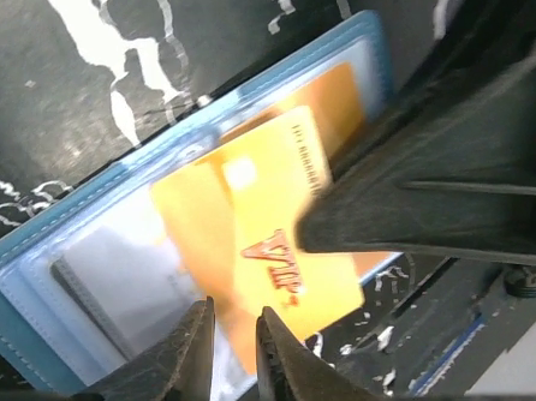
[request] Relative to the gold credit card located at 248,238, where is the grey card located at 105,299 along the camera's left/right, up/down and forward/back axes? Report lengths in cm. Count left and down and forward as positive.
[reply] [4.1, 1.8, -1.7]
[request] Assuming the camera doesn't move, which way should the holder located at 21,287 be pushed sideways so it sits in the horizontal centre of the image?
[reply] right
